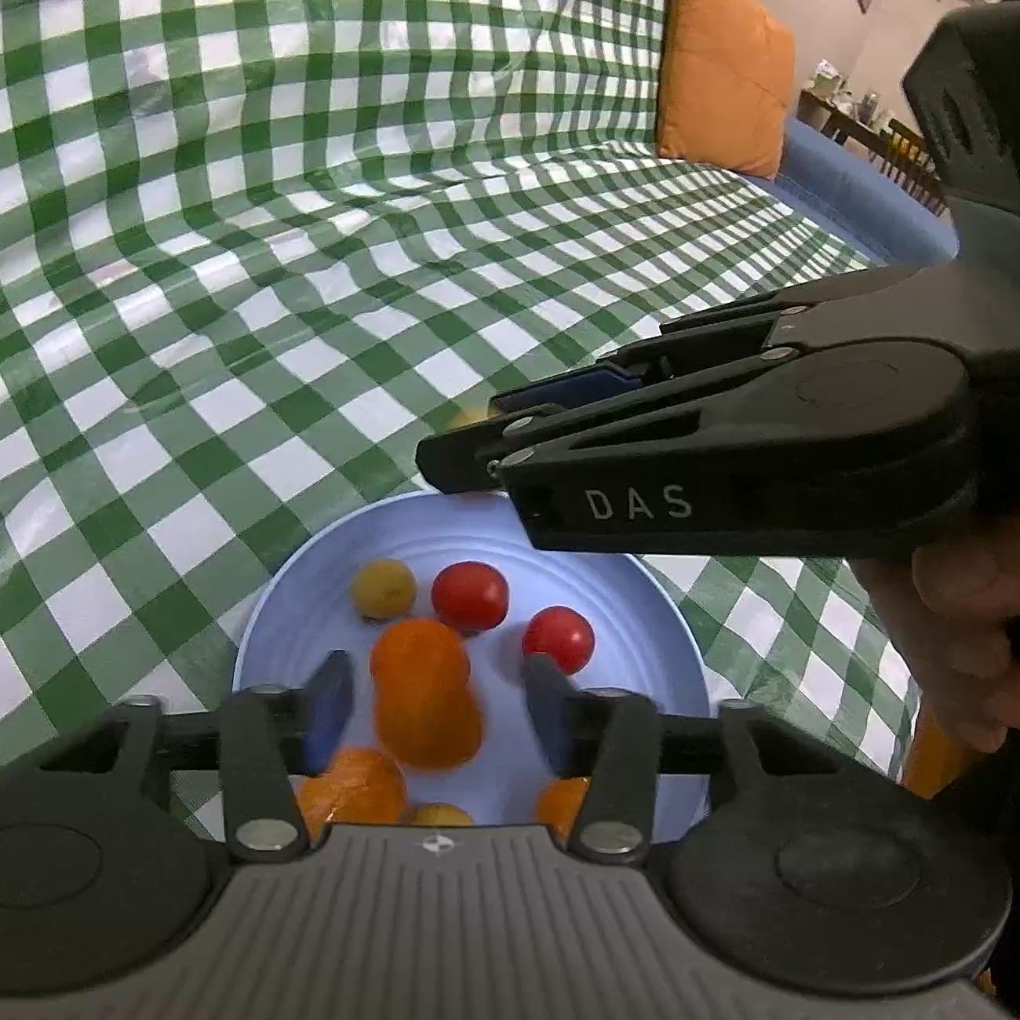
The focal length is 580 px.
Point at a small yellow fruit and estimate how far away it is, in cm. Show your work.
Position in the image: (384, 589)
Endpoints: (353, 600), (414, 578)
Span in pixels = sqrt((414 - 353)^2 + (600 - 578)^2) = 65 px
Physical span: about 2.7 cm
Depth = focal length * physical span / span in pixels = 580 * 2.7 / 65 = 24.1 cm
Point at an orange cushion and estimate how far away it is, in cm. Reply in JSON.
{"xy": [726, 79], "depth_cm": 73.0}
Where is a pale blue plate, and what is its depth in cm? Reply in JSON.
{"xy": [302, 581], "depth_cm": 23.3}
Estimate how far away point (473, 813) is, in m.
0.206
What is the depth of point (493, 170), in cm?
56.2
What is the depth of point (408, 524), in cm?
26.1
